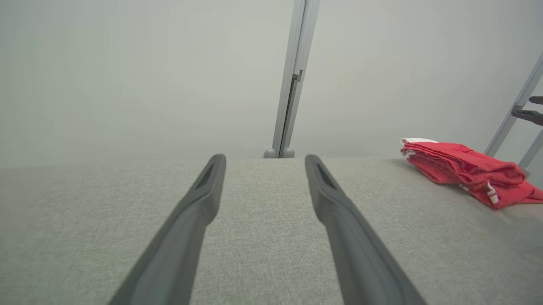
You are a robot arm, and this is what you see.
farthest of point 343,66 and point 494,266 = point 343,66
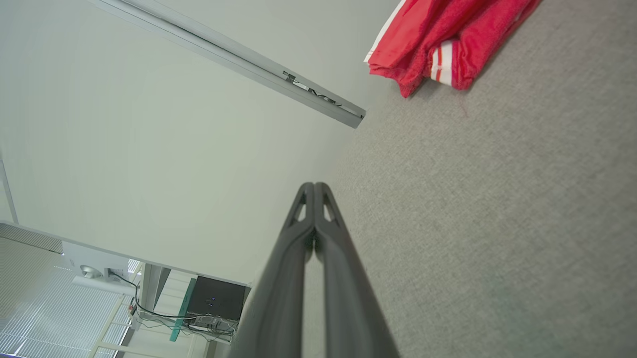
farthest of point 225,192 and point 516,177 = point 225,192
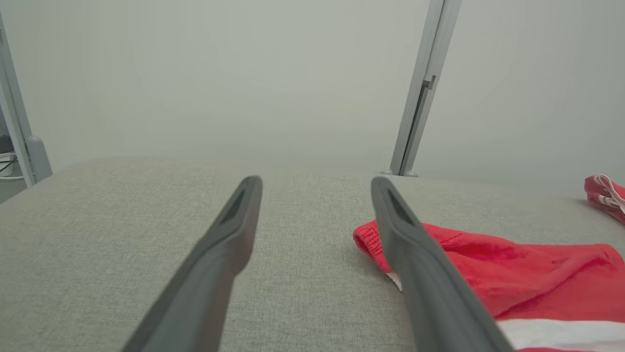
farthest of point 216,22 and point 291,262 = point 216,22
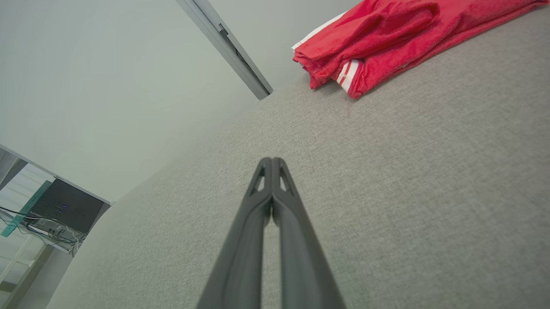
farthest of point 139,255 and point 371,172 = point 139,255
